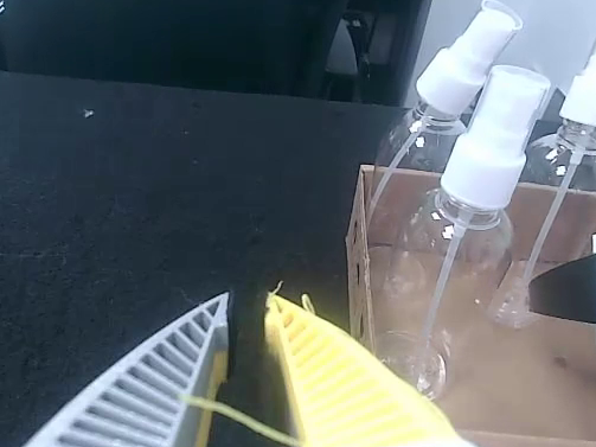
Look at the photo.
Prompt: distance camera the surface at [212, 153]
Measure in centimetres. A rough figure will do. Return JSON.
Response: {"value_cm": 36}

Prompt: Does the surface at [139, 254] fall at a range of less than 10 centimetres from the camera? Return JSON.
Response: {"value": false}

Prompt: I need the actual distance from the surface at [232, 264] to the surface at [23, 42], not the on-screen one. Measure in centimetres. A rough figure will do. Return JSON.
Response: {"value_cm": 43}

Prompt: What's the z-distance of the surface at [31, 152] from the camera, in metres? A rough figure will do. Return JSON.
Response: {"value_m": 0.34}

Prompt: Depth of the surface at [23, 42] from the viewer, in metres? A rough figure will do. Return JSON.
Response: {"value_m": 0.56}

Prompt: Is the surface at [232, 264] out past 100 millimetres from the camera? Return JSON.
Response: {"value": true}

